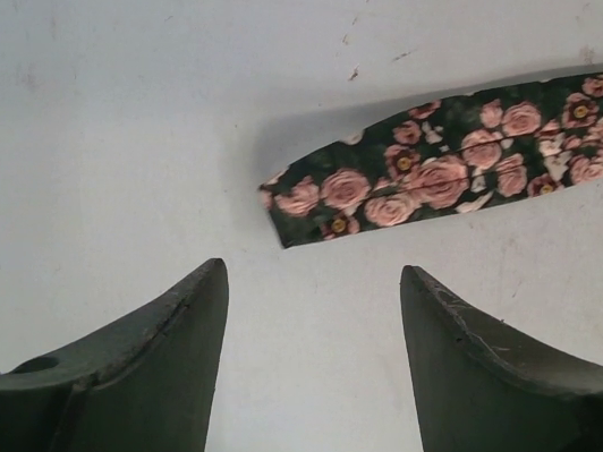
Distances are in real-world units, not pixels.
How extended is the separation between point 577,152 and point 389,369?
0.180 metres

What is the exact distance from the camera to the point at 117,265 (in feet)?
0.921

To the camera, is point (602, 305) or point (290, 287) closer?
point (290, 287)

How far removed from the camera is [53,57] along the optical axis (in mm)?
260

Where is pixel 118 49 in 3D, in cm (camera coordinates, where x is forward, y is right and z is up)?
(26.3, -9.9, 9.6)

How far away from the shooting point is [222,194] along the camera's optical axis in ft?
0.926

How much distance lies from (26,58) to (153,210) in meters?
0.102

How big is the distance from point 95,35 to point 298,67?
110 millimetres

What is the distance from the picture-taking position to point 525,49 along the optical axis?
293mm

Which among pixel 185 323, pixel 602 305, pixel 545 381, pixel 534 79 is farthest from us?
pixel 602 305

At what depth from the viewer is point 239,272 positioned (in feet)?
0.954

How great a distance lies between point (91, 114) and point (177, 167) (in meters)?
0.053

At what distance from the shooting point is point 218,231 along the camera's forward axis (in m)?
0.285

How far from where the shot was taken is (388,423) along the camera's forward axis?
31.9 cm

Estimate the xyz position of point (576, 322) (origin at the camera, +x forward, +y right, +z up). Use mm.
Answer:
(327, 188, -66)

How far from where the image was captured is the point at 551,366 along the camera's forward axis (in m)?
0.071

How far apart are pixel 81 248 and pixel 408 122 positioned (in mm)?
197

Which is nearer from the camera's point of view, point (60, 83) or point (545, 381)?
point (545, 381)

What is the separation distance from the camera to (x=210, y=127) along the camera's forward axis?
10.85 inches

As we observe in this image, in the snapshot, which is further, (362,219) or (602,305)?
(602,305)

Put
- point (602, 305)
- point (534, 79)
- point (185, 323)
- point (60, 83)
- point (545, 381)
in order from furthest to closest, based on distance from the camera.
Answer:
point (602, 305), point (534, 79), point (60, 83), point (185, 323), point (545, 381)

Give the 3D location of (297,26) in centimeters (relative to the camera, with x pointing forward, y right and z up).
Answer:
(27.3, -0.2, 11.3)

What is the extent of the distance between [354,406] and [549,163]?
195 millimetres
